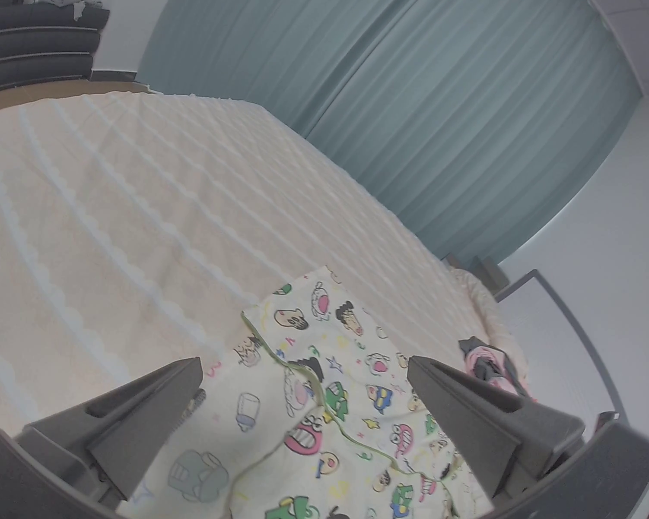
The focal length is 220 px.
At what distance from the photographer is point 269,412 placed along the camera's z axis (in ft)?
0.625

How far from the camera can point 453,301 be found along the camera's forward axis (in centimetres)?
88.8

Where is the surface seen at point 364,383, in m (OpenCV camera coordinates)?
(0.058, 0.175, 0.294)

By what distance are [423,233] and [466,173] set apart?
0.508 m

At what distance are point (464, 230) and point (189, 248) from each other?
5.680ft

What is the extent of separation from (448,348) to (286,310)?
52.7 centimetres

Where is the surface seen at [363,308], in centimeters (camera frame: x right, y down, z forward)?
(6.9, 8.6, 39.6)

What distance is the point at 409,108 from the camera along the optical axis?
1141 mm

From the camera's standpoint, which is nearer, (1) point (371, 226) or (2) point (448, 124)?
(1) point (371, 226)

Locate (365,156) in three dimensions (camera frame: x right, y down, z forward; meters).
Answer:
(0.270, -0.649, 1.340)

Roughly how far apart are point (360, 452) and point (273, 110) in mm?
1606

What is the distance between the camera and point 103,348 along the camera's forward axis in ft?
0.408

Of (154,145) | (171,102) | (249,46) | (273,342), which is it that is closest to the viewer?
(273,342)

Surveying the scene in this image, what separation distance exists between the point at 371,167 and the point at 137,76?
6.737 feet

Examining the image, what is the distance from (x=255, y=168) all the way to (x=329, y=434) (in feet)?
1.737

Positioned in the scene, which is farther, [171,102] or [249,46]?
[249,46]

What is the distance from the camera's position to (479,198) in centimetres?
135.0

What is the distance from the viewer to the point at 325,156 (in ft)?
3.448

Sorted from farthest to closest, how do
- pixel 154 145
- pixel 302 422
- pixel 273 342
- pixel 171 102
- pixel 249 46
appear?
pixel 249 46 → pixel 171 102 → pixel 154 145 → pixel 273 342 → pixel 302 422

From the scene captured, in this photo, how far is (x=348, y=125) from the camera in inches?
49.21

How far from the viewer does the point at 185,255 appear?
0.238m

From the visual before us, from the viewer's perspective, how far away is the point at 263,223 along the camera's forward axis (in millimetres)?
382

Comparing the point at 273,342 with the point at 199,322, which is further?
the point at 273,342
